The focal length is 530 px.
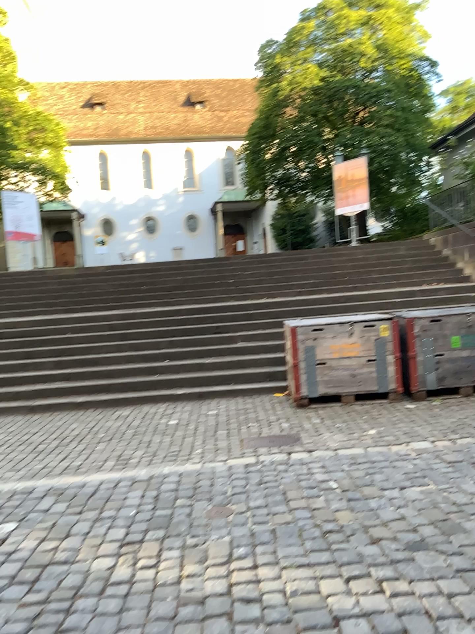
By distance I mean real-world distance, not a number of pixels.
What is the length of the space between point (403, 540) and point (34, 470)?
3185mm

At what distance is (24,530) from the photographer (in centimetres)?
337

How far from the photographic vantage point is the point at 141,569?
8.98 ft

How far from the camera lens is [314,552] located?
278cm

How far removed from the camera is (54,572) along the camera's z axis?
2.80 m

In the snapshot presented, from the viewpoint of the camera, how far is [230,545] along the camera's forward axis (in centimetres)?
296

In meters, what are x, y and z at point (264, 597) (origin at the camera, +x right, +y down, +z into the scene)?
(0.13, 1.28, 2.36)

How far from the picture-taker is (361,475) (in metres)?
3.88

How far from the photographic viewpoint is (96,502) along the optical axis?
3.78 m

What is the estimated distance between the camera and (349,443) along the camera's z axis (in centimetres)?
468

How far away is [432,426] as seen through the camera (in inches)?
192

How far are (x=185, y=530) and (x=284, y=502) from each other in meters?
0.71

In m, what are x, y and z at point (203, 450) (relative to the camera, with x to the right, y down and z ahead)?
(-0.31, 1.31, 4.89)

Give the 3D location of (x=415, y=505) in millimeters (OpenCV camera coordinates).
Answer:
(1113, 1211, 3271)
